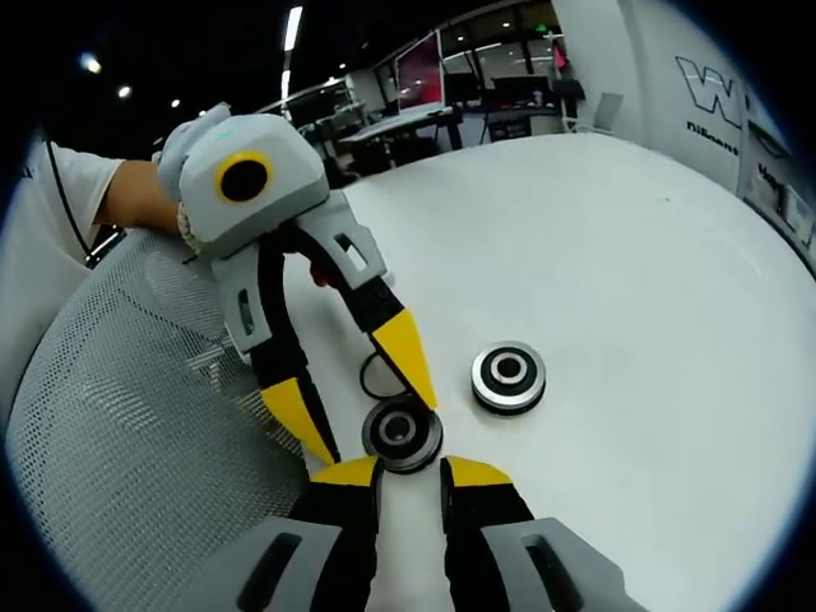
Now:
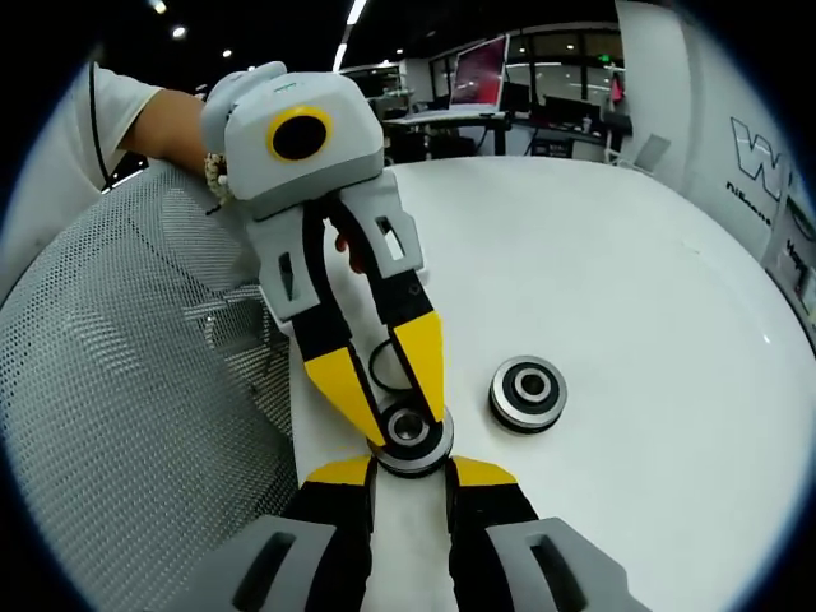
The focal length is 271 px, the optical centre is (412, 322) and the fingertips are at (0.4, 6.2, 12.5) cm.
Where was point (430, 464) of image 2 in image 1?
[422, 459]
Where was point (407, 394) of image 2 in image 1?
[395, 399]
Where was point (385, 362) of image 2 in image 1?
[373, 371]
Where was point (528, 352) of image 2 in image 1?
[502, 338]
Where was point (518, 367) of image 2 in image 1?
[493, 354]
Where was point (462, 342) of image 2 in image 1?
[440, 338]
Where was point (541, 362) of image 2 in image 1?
[515, 345]
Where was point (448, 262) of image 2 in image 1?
[415, 264]
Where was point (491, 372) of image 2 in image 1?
[469, 362]
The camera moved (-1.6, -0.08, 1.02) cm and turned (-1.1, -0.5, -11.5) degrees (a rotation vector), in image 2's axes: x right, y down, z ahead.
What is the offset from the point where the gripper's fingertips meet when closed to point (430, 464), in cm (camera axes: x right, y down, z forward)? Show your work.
Match in image 1: (422, 459)
Lens distortion: too large to triangulate
Depth by eye ≈ 11.0 cm
Right of the camera ≈ 0.8 cm
Down from the camera ≈ 6.4 cm
Offset = (right, down, depth) - fingertips = (0.8, 6.4, 11.0) - (0.4, 6.2, 12.5) = (0.4, 0.2, -1.5) cm
Is that point where the fingertips would close? yes
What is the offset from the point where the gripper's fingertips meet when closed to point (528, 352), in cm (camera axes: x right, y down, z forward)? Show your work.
Match in image 1: (502, 338)
Lens distortion: too large to triangulate
Depth by eye ≈ 16.2 cm
Right of the camera ≈ 7.5 cm
Down from the camera ≈ 1.9 cm
Offset = (right, down, depth) - fingertips = (7.5, 1.9, 16.2) - (0.4, 6.2, 12.5) = (7.1, -4.3, 3.7) cm
Is that point where the fingertips would close? no
